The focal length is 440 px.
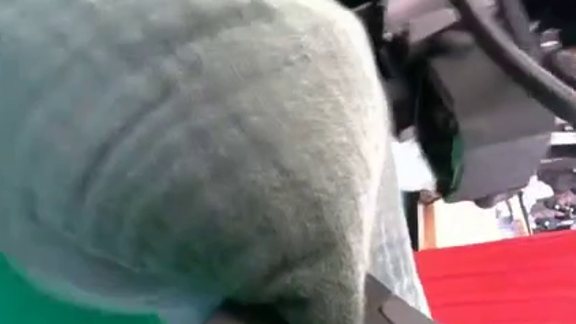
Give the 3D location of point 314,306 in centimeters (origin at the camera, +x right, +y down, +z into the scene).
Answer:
(0.4, 2.3, 6.9)

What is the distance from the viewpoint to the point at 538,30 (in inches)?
8.62

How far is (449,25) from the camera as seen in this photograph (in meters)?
0.198

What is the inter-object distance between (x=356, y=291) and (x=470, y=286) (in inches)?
17.73

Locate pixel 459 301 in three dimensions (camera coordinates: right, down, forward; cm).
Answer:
(17.7, 14.5, 46.9)

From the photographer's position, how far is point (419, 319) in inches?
2.62

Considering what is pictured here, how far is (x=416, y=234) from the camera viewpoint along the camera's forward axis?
2.095 feet

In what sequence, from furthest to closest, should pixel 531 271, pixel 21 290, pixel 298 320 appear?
1. pixel 531 271
2. pixel 21 290
3. pixel 298 320

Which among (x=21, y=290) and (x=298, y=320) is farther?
(x=21, y=290)

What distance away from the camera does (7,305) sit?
0.159 meters

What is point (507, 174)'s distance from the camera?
7.62 inches

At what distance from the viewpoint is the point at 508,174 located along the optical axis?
194 mm

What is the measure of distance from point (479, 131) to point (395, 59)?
4.6 centimetres

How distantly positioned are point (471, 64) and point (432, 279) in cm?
35.8

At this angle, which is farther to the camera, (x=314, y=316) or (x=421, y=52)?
(x=421, y=52)

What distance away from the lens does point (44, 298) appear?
0.172 metres

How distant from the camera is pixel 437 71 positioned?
195mm

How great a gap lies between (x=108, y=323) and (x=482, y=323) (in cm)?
38.1

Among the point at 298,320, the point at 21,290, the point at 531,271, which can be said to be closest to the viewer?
the point at 298,320

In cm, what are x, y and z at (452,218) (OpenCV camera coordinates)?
(25.8, 9.0, 72.4)

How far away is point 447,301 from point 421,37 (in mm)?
362

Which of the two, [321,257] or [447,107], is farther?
[447,107]

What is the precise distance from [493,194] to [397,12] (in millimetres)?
89
